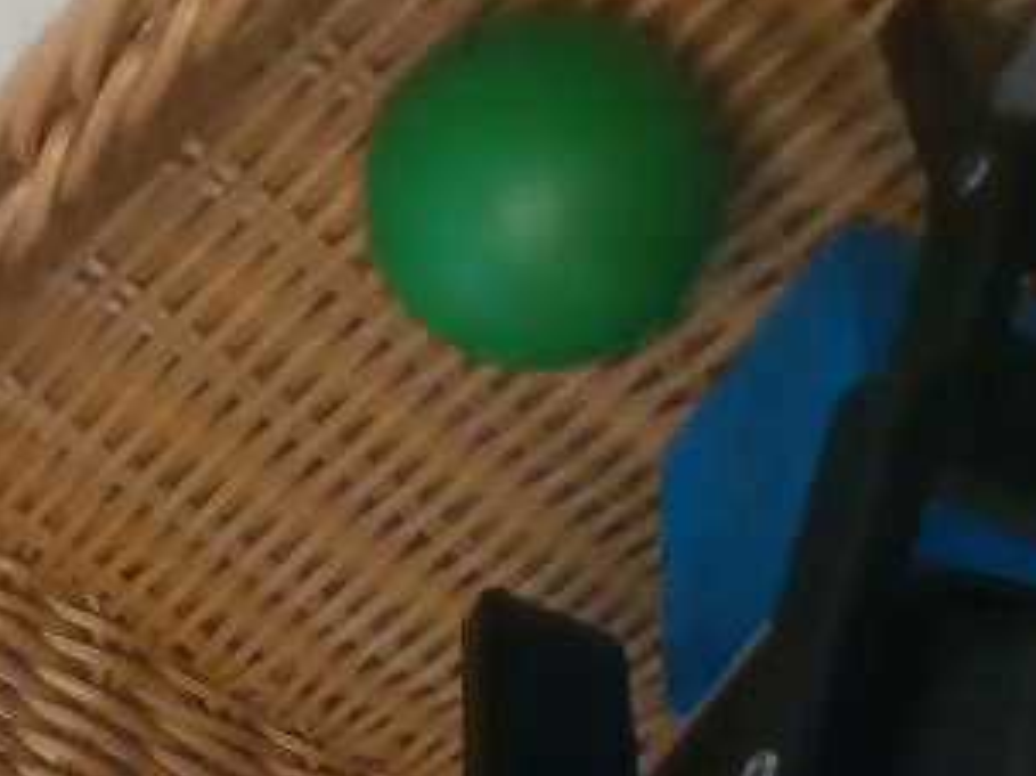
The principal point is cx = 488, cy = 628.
Question: Give the 3D coordinates of the green ball relative to the camera origin, in centimetres, with the axis convention x right, y down, z forward.
Answer: (0.6, -5.4, 24.2)

